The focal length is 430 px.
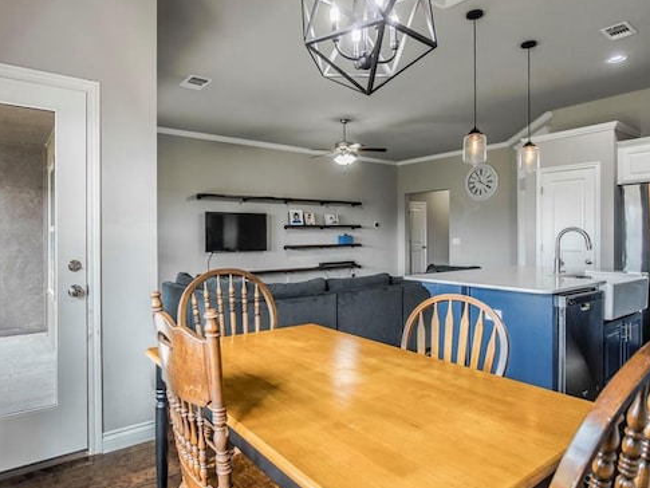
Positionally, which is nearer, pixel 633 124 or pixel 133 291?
pixel 133 291

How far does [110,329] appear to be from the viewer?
244cm

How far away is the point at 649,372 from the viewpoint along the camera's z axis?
0.61 m

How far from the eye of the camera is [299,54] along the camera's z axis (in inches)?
155

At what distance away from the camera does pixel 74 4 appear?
7.54ft

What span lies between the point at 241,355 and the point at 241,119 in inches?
195

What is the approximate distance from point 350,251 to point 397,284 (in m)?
4.38

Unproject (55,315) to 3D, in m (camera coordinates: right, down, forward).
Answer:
(-1.46, 0.39, 2.32)

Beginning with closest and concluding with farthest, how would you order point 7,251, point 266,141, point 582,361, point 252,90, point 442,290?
point 7,251, point 582,361, point 442,290, point 252,90, point 266,141

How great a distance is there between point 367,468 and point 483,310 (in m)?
0.97

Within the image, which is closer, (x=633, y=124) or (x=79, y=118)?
(x=79, y=118)

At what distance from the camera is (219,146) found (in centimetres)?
686

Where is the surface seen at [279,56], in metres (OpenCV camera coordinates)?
(-0.43, -1.75, 3.98)

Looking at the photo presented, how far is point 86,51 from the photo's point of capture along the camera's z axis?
2.34 meters

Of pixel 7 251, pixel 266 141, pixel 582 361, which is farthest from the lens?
pixel 266 141

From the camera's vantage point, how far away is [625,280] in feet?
9.96

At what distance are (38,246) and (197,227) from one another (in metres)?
4.32

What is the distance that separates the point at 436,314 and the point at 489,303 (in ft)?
3.58

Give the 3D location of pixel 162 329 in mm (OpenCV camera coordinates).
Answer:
(-426, 223, 1124)

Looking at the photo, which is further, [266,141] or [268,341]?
[266,141]

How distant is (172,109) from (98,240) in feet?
11.9

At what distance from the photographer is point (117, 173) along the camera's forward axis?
244 centimetres

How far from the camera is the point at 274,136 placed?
6975 mm
